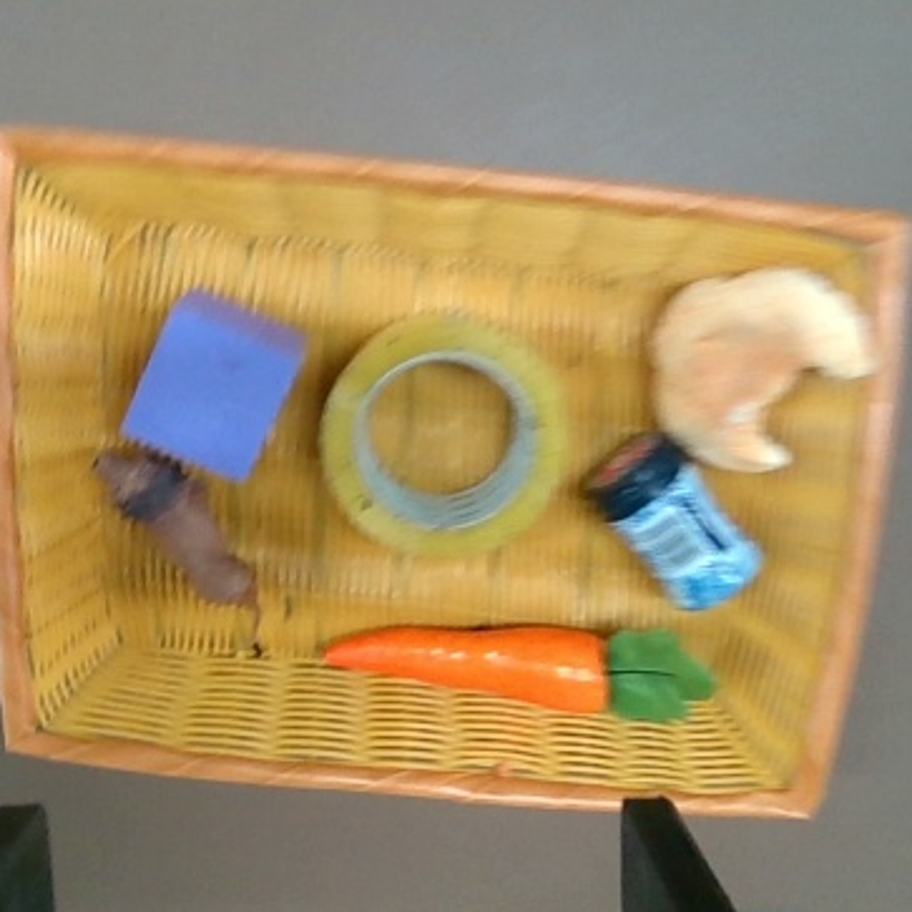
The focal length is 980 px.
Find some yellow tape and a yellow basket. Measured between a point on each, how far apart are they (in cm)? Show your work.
Yellow tape: at (466, 521), depth ≈ 45.8 cm
Yellow basket: at (136, 677), depth ≈ 48.8 cm
Offset across the image ≈ 18.2 cm
Depth offset = 48.8 − 45.8 = 3.0 cm
Straight-line distance = √(offset across the image² + depth offset²) = √(18.2² + 3.0²) = 18.4 cm
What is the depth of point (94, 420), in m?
0.472
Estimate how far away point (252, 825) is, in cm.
52.8
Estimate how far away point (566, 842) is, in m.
0.533
